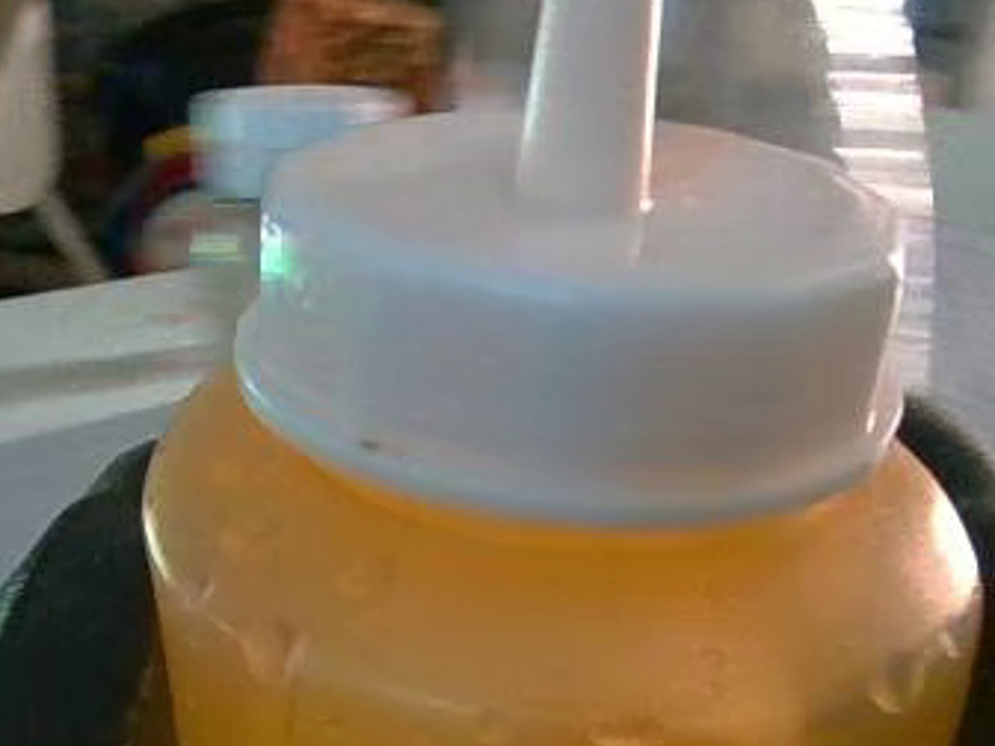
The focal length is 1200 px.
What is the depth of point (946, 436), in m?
0.074
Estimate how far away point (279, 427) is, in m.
0.063
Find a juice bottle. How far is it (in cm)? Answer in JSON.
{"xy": [463, 424], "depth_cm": 5.6}
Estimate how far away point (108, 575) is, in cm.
6.5
